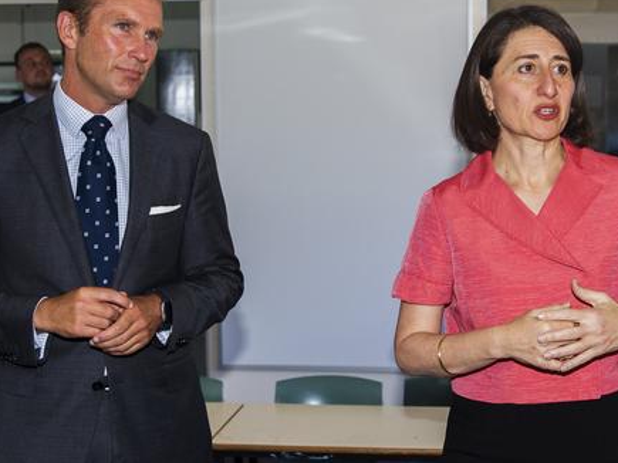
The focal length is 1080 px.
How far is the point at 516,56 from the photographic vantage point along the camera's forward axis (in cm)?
209

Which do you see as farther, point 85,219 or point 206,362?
point 206,362

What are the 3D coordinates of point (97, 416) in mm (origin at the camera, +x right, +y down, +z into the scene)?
(-437, 382, 2245)

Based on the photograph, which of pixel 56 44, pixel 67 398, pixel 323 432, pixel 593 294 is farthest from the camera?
pixel 56 44

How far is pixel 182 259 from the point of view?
8.11 ft

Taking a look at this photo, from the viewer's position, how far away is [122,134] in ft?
7.98

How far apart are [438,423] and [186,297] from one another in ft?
5.83

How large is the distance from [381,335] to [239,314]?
0.82 meters

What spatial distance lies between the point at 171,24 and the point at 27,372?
292 inches

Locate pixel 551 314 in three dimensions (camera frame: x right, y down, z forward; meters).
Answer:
(0.42, 0.14, 1.86)

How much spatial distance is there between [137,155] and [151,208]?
13 cm

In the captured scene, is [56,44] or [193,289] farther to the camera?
[56,44]

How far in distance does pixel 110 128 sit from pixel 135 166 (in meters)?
0.12

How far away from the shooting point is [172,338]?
2330 millimetres

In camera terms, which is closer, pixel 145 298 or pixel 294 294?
pixel 145 298

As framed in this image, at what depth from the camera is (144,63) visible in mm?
2382

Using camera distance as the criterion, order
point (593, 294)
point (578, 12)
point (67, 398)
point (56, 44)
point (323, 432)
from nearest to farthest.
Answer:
point (593, 294)
point (67, 398)
point (323, 432)
point (578, 12)
point (56, 44)

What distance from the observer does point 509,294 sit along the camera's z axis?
201cm

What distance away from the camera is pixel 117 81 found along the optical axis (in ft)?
7.67

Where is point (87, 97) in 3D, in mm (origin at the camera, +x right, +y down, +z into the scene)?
(-493, -299, 2398)

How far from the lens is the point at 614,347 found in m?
1.89

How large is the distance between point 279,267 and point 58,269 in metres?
3.89

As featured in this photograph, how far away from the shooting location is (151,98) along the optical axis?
9425 millimetres
